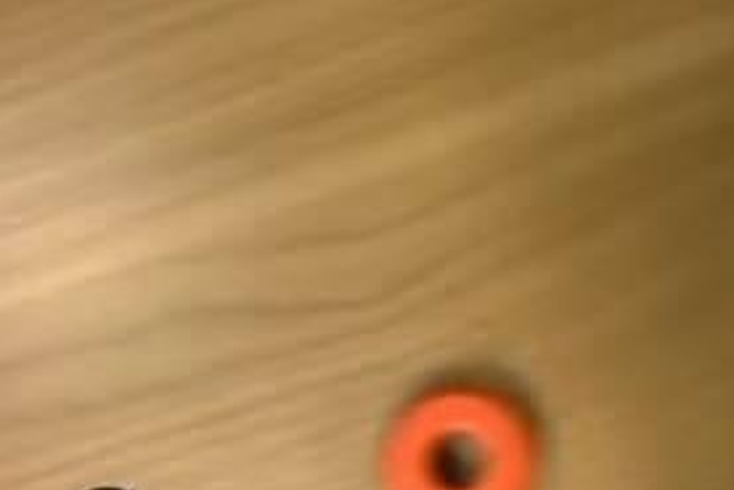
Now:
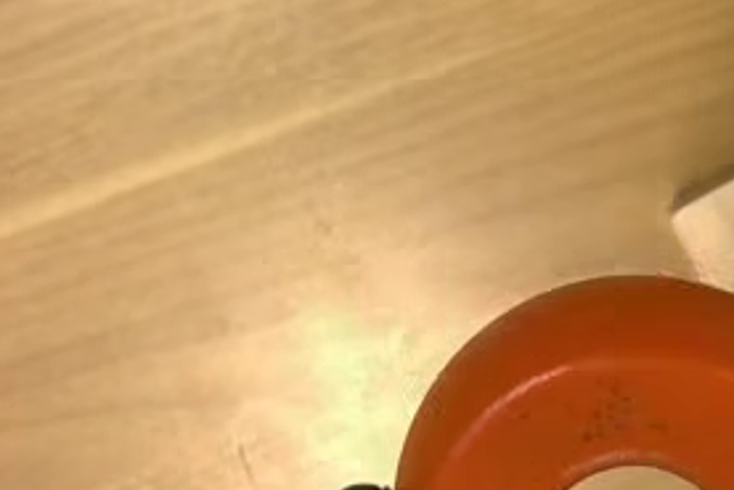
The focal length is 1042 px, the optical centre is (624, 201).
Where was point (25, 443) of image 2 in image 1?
out of view
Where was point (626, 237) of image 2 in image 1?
out of view
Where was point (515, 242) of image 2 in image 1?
out of view
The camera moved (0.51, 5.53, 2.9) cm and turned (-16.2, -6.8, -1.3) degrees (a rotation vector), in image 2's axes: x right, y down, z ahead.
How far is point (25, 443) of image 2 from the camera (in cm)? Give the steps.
Match in image 1: out of view, so can't triangulate
Depth ≈ 30.2 cm
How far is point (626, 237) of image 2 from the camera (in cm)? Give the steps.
Match in image 1: out of view, so can't triangulate
Depth ≈ 29.4 cm
